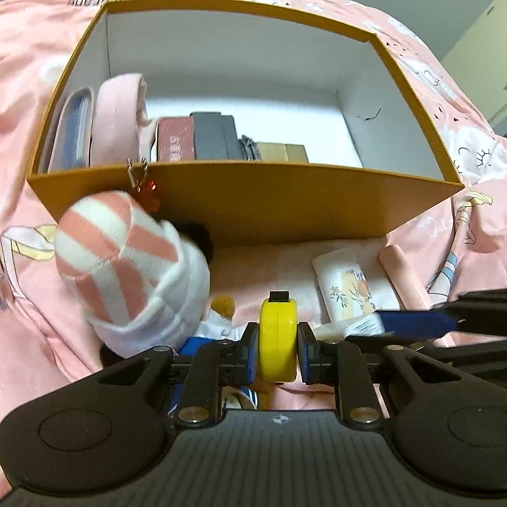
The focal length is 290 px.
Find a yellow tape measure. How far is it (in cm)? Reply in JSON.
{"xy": [277, 338], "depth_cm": 12.9}
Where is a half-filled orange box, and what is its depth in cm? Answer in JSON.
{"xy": [298, 203], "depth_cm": 17.7}
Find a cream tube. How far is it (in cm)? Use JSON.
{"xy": [347, 285], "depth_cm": 24.0}
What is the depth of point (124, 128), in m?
0.113
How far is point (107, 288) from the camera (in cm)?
10.2
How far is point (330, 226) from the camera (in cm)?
22.5
